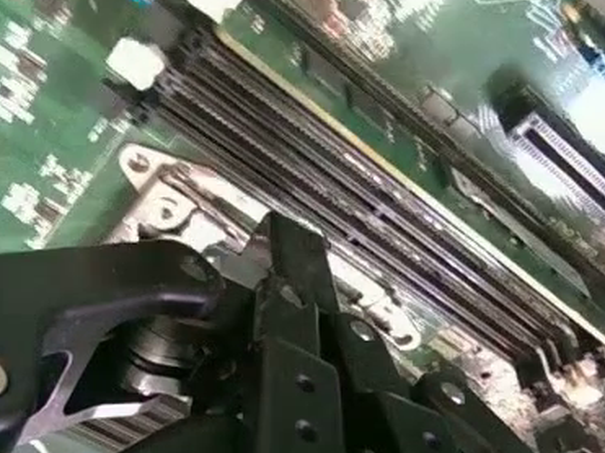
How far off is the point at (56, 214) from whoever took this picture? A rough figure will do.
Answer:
7 inches
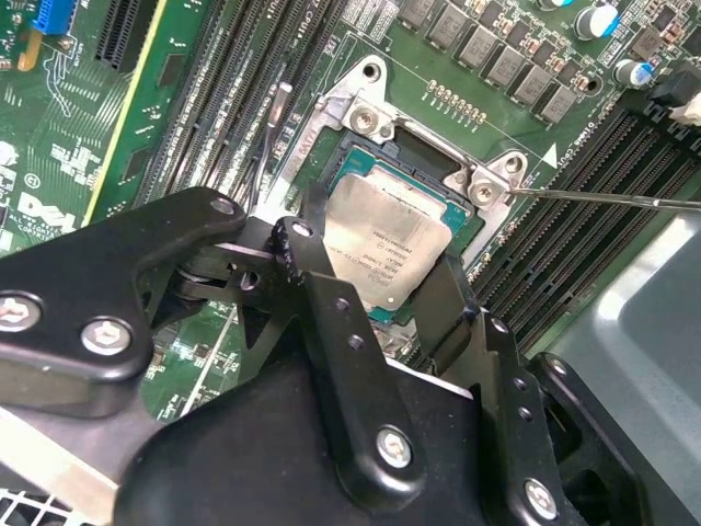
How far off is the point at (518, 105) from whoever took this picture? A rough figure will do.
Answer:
5 inches
